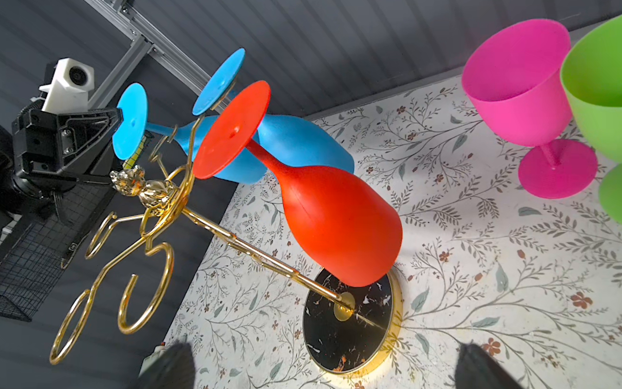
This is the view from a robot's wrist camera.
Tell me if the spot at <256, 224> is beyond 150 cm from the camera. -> no
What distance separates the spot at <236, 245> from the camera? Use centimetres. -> 29.3 cm
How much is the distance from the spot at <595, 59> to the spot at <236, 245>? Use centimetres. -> 32.2 cm
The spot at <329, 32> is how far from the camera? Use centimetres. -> 61.2 cm
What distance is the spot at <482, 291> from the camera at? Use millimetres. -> 351 mm
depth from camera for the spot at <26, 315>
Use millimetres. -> 575 mm
